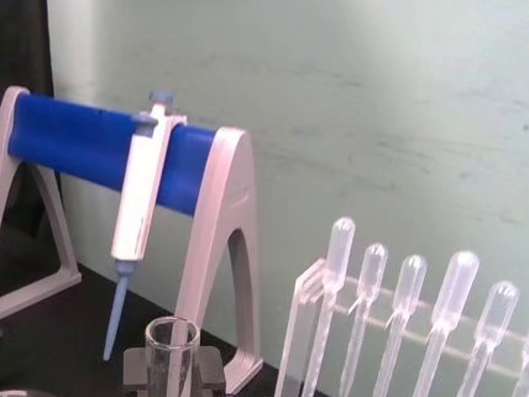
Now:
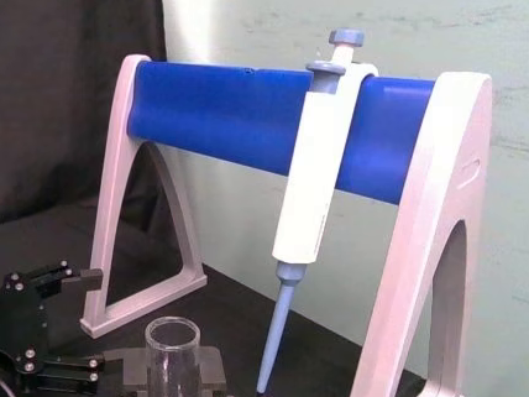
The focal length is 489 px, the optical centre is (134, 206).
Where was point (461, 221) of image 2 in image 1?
[238, 230]
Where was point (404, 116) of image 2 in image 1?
[198, 155]
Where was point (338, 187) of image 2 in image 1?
[158, 203]
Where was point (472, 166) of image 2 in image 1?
[242, 191]
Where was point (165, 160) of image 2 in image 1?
[41, 175]
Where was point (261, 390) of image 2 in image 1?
[105, 358]
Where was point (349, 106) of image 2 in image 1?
[161, 147]
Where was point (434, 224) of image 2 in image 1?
[213, 232]
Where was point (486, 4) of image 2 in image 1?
[300, 59]
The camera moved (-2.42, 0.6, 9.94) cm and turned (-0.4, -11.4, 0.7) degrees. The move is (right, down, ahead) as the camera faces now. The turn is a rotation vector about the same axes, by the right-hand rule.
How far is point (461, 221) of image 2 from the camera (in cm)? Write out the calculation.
Match in image 1: (238, 230)
Lens distortion: small
Corrected for the turn = (238, 230) rotated by (0.4, 11.4, -0.7) degrees = (346, 226)
Disparity in x = 346 − 461 = -115 px
Pixels from centre = 346 − 134 = 212 px
Depth = (focal length × move right − pixels from centre × move ahead) ÷ disparity = (489 × (-2.42) − 212 × 9.94) ÷ (-115) = (-1183.38 − 2107.28) ÷ (-115) = -3290.66 ÷ (-115) = 28.6 cm
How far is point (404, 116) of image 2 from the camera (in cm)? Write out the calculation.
Match in image 1: (198, 155)
Lens distortion: small
Corrected for the turn = (198, 155) rotated by (0.4, 11.4, -0.7) degrees = (300, 148)
Disparity in x = 300 − 404 = -104 px
Pixels from centre = 300 − 134 = 166 px
Depth = (focal length × move right − pixels from centre × move ahead) ÷ disparity = (489 × (-2.42) − 166 × 9.94) ÷ (-104) = (-1183.38 − 1650.04) ÷ (-104) = -2833.42 ÷ (-104) = 27.2 cm
